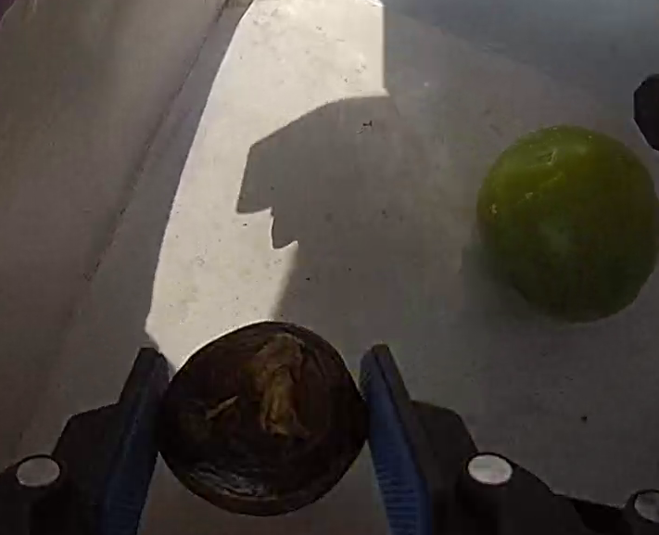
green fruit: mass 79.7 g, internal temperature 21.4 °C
> What depth would a depth sensor at the camera report for pixel 67,470 in cm? Leave out the unit.
7.5
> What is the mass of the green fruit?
The green fruit has a mass of 79.7 g.
> What depth would a depth sensor at the camera report for pixel 90,59 in cm? Leave out the unit.
12.9
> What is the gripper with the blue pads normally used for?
Grasping and picking up objects
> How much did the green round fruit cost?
The photo can't show what the green fruit cost, so I can't tell.
> Out of the green fruit near 569,235 and pixel 285,111, which is closer in?
green fruit near 569,235
> Seen from the camera, which is farther off, the dark wrinkled fruit near 263,430 or pixel 518,108?
pixel 518,108
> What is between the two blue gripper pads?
A dark, round, wrinkled object
